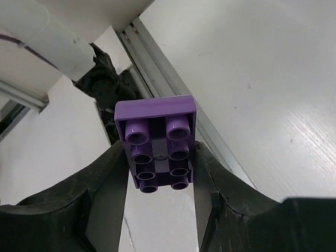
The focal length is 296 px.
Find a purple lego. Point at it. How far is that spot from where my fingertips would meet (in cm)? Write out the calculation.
Where the fingertips would meet: pixel (160, 147), depth ≈ 14.9 cm
Purple lego: pixel (156, 133), depth ≈ 12.3 cm
Ahead = object depth - fingertip depth = 12.3 - 14.9 = -2.6 cm
Right of the fingertips ≈ -0.1 cm
Down from the fingertips ≈ -0.9 cm
Total distance = sqrt(ahead^2 + right^2 + down^2) = sqrt((-2.6)^2 + (-0.1)^2 + (-0.9)^2) = 2.8 cm
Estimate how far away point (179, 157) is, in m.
0.131
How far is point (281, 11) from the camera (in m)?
0.489
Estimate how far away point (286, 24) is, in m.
0.472
